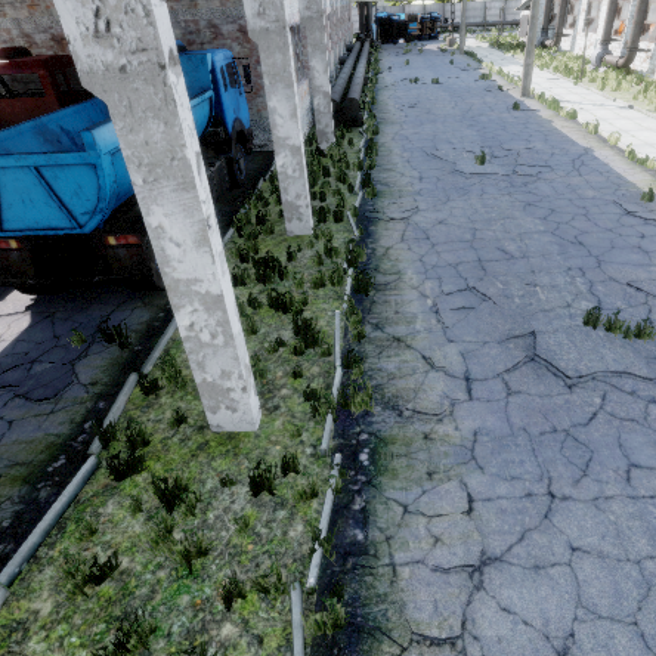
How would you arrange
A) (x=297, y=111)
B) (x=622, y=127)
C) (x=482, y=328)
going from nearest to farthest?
1. (x=482, y=328)
2. (x=297, y=111)
3. (x=622, y=127)

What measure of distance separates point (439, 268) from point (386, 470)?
16.3 feet

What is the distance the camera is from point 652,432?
5.63m

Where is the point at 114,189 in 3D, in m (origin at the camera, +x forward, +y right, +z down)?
(7.80, -3.38, -2.25)

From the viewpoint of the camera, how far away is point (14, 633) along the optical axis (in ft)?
15.8

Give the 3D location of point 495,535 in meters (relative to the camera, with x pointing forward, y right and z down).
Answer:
(4.89, 1.74, 2.11)

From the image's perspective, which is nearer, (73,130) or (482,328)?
(482,328)

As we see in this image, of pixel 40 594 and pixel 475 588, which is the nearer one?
pixel 475 588

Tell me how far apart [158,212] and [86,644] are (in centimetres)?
393

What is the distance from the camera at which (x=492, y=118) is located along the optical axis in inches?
767

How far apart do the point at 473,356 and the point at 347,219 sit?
5926 mm

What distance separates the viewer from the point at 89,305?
374 inches

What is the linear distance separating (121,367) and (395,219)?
22.6ft

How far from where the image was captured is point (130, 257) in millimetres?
8706

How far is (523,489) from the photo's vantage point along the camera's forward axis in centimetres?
525

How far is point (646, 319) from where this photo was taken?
22.3 ft

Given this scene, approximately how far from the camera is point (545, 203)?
1159 centimetres

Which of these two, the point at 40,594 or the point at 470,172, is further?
the point at 470,172

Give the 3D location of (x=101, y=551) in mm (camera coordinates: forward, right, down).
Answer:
(5351, -2293, 2271)

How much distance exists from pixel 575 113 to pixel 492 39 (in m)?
39.2

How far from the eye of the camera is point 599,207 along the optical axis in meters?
11.1

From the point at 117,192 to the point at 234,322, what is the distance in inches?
173

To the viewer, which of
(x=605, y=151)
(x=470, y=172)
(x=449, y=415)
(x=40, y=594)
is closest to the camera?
(x=40, y=594)
